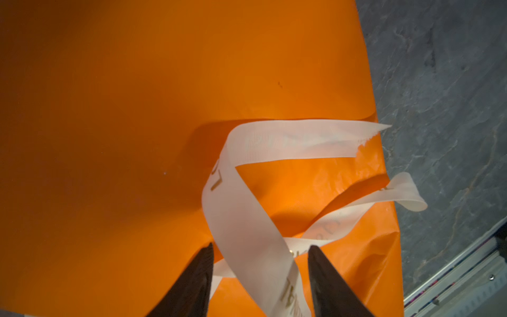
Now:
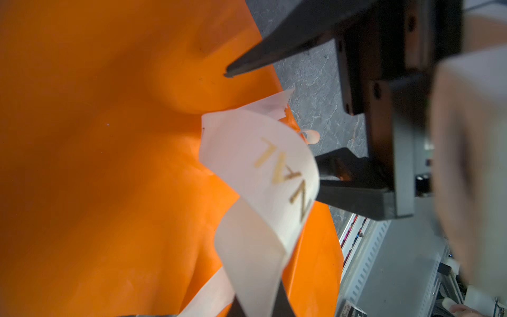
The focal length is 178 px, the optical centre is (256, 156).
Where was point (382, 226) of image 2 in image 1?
[473, 298]
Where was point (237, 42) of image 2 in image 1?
[327, 71]
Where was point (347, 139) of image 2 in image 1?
[459, 188]
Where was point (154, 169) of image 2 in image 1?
[202, 225]
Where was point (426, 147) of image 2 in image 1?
out of view
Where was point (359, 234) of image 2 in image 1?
[433, 301]
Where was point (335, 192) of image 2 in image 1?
moved
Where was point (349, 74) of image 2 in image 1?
moved
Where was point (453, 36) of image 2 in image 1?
out of view
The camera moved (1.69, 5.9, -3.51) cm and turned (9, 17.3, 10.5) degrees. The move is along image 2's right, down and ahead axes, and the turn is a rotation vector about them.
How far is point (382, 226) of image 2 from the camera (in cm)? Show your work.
In image 1: (473, 298)
Lens distortion: small, but non-square pixels can throw off triangulation
Depth ~ 36.9 cm
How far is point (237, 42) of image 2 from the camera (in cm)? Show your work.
In image 1: (327, 71)
Lens distortion: small, but non-square pixels can throw off triangulation
Depth ~ 15.6 cm
